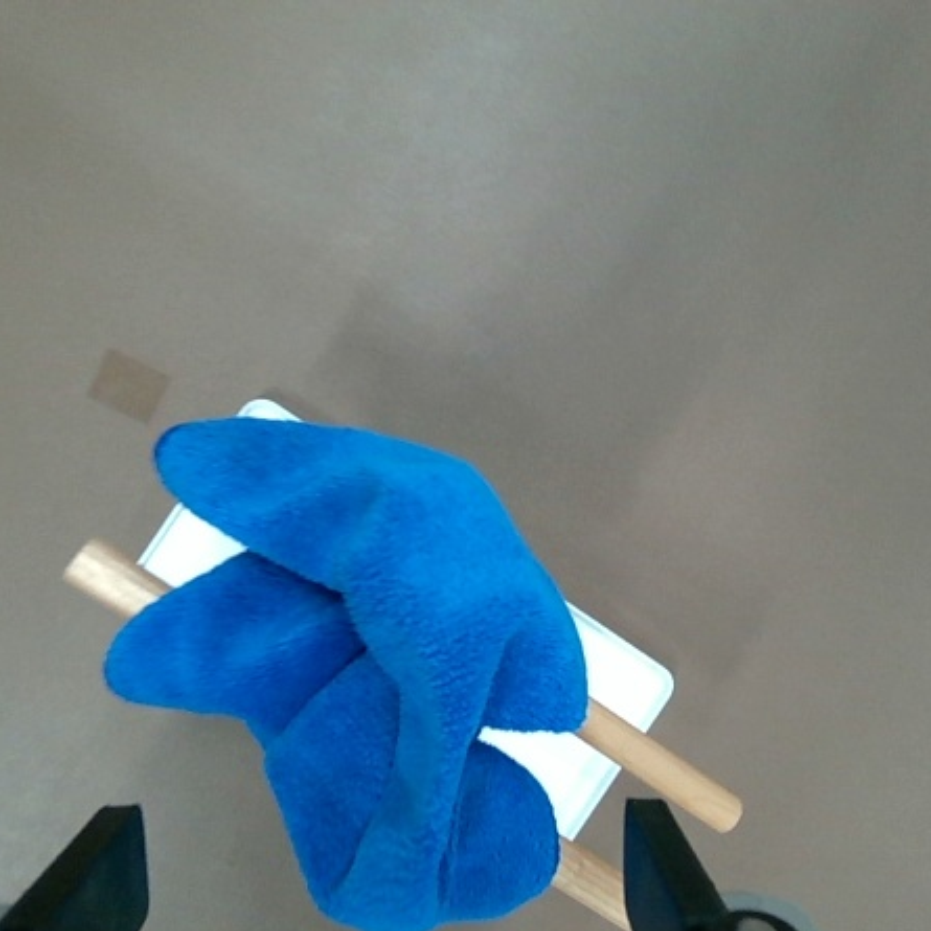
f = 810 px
Looking down the gripper's axis, the fingertips are behind the blue towel seen at (388, 618) by 3 centimeters.
For the arm to point straight at the blue towel seen at (388, 618), its up/down shift in the gripper's own frame is 3 centimeters up.
